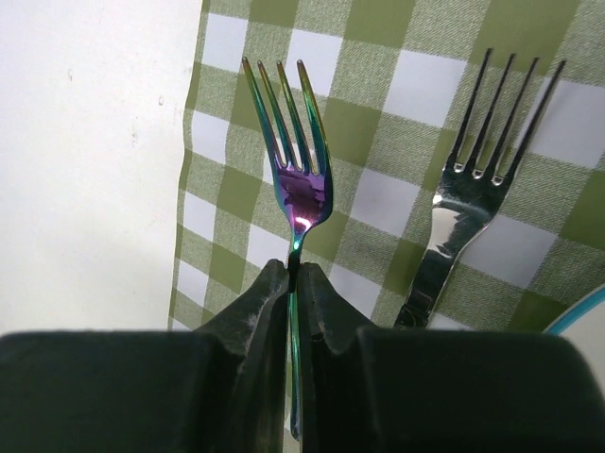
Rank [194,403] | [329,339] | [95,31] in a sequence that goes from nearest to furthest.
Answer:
[194,403] → [329,339] → [95,31]

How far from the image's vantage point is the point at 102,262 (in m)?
0.288

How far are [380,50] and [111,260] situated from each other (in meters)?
0.241

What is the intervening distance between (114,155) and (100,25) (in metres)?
0.079

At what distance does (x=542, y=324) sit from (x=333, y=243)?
89mm

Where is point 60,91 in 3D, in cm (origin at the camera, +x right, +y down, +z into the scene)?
(-17.2, -9.5, 26.3)

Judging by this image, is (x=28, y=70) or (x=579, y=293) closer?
(x=579, y=293)

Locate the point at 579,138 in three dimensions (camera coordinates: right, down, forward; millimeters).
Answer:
(90, -28, 119)

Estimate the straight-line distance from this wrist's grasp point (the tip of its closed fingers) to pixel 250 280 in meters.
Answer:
0.067

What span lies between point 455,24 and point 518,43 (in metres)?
0.022

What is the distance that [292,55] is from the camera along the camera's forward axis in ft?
0.538

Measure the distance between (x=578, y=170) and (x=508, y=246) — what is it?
0.111 feet

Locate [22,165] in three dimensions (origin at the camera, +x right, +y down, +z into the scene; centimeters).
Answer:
(-24.1, -5.0, 31.9)

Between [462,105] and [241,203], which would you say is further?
[241,203]

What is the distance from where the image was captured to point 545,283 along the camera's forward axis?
0.438 feet

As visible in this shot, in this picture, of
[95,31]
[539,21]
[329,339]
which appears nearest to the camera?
[329,339]

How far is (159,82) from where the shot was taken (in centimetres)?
21.0

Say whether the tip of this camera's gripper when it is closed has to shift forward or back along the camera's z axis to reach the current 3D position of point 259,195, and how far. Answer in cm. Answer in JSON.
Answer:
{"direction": "forward", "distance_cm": 4.2}

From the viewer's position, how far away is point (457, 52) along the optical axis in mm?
131

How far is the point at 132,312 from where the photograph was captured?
282 millimetres

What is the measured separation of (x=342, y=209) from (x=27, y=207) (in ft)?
1.021

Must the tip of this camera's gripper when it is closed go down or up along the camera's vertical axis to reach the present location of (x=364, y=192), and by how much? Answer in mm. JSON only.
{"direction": "up", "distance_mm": 32}

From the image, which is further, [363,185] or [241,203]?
[241,203]

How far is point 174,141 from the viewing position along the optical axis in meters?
0.215

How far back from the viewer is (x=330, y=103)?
0.160 m

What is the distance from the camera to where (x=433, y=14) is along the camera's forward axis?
13.2 cm

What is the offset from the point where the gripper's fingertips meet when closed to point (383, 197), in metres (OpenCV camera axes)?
(0.038, -0.030, 0.008)
